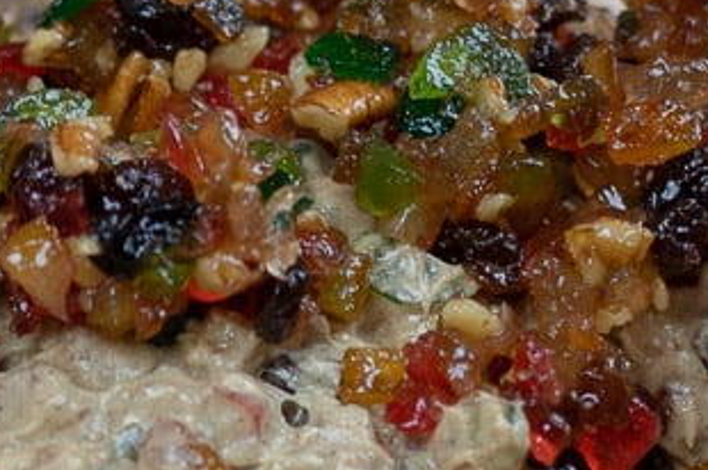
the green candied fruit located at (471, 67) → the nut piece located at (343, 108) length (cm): 1.5
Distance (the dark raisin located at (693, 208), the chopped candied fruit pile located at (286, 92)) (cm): 4.8
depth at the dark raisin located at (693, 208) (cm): 35.2
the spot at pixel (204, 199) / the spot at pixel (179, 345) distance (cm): 1.7
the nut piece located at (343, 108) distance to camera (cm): 35.6
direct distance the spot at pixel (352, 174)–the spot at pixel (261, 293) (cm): 2.0
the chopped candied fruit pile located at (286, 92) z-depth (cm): 36.1
